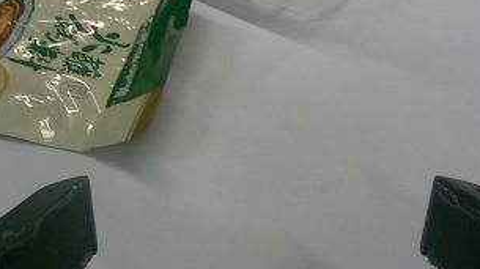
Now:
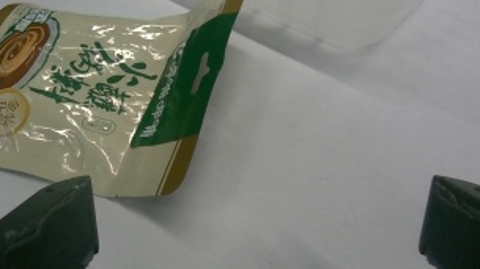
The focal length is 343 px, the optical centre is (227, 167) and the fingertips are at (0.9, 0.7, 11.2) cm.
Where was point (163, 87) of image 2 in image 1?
[135, 52]
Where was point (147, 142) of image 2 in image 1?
[120, 101]
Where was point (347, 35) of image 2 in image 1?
[308, 3]
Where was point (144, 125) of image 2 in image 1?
[117, 87]
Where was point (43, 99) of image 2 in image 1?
[21, 68]
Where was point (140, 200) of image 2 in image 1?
[113, 151]
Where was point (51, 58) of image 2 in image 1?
[27, 30]
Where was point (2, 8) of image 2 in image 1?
out of view
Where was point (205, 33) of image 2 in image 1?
[171, 1]
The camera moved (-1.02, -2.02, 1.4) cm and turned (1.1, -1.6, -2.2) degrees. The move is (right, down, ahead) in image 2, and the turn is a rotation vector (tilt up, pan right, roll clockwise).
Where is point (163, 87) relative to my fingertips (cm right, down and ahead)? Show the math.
Same point in image 1: (135, 52)
Lens distortion: small
Corrected for the turn = (135, 52) rotated by (-1.1, 1.6, 2.2) degrees = (150, 57)
Shift in y = 57 - 87 = -30 px
Pixels from centre = 57 - 167 = -110 px
Depth = (focal length * move down - pixels from centre * move ahead) / shift = (343 * (-2.02) - (-110) * 1.4) / (-30) = (-692.86 - (-154)) / (-30) = -538.86 / (-30) = 18.0 cm
Right of the camera = (x - centre x) * depth / focal length = (163 - 227) * 18.0 / 343 = -3.4 cm
Down from the camera = (y - centre y) * depth / focal length = (87 - 167) * 18.0 / 343 = -4.2 cm
From the fingertips = (right, down, depth) - fingertips = (-3.4, -4.2, 18.0) - (0.9, 0.7, 11.2) = (-4.3, -4.9, 6.8) cm
Between the fingers? no
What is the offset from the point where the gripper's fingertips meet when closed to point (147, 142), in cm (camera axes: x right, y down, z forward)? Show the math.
Same point in image 1: (120, 101)
Lens distortion: small
Corrected for the turn = (120, 101) rotated by (-1.1, 1.6, 2.2) degrees = (133, 104)
Shift in y = 104 - 142 = -38 px
Pixels from centre = 104 - 167 = -63 px
Depth = (focal length * move down - pixels from centre * move ahead) / shift = (343 * (-2.02) - (-63) * 1.4) / (-38) = (-692.86 - (-88.2)) / (-38) = -604.66 / (-38) = 15.9 cm
Right of the camera = (x - centre x) * depth / focal length = (147 - 227) * 15.9 / 343 = -3.7 cm
Down from the camera = (y - centre y) * depth / focal length = (142 - 167) * 15.9 / 343 = -1.2 cm
From the fingertips = (right, down, depth) - fingertips = (-3.7, -1.2, 15.9) - (0.9, 0.7, 11.2) = (-4.6, -1.9, 4.7) cm
Between the fingers? no
